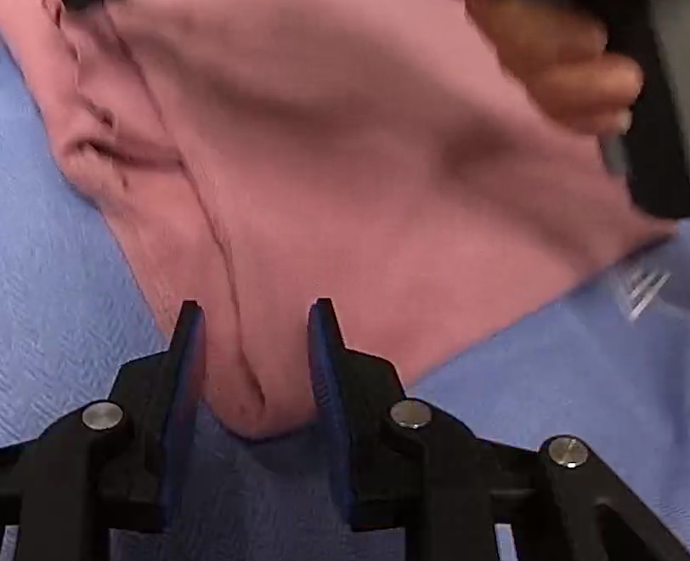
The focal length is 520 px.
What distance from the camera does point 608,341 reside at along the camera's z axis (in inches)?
8.59

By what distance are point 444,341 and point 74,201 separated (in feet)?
0.391

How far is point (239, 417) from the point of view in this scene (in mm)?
121

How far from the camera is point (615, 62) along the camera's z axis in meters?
0.119

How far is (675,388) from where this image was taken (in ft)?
0.737

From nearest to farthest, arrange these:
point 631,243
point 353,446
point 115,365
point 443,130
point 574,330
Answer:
1. point 353,446
2. point 115,365
3. point 574,330
4. point 443,130
5. point 631,243

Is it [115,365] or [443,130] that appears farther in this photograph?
[443,130]

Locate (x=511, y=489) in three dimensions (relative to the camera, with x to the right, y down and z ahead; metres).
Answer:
(0.027, 0.033, 0.075)

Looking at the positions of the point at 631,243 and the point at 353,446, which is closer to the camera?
the point at 353,446

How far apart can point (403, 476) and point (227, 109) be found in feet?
0.461

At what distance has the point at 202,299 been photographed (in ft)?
0.430

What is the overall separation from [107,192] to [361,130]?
108 mm

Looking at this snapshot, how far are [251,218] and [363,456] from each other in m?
0.089

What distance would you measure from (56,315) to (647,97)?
168 millimetres

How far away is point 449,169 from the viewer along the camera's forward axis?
220 mm

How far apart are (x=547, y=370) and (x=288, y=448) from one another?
0.348 ft

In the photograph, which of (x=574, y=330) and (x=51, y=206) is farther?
(x=574, y=330)

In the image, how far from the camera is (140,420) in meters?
0.079

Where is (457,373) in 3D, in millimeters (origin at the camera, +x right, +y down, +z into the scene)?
(36, 30, 162)

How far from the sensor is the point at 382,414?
0.086 metres

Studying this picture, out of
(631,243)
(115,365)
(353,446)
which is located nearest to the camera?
(353,446)

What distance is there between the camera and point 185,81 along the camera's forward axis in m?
0.169

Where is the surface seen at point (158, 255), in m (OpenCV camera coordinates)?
(-0.049, -0.006, 0.131)
